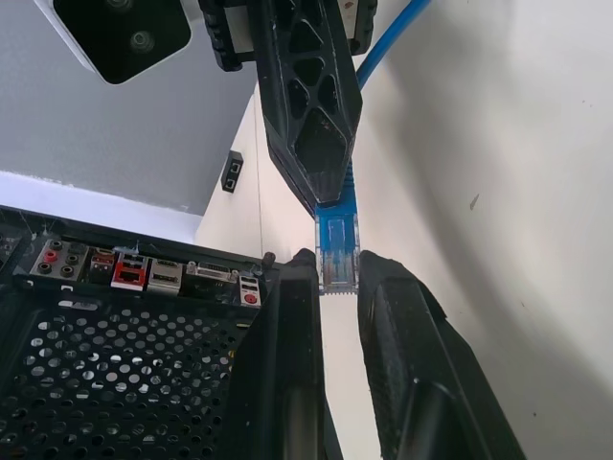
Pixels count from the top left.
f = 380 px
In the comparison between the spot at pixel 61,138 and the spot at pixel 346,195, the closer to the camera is the spot at pixel 346,195.
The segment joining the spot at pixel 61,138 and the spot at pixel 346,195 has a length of 29 in.
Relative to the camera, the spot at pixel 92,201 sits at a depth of 30 in.
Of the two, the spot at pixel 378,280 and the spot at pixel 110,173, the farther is the spot at pixel 110,173.
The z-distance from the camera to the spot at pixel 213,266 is 11 in.
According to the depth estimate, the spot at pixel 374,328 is 3 in from the camera.
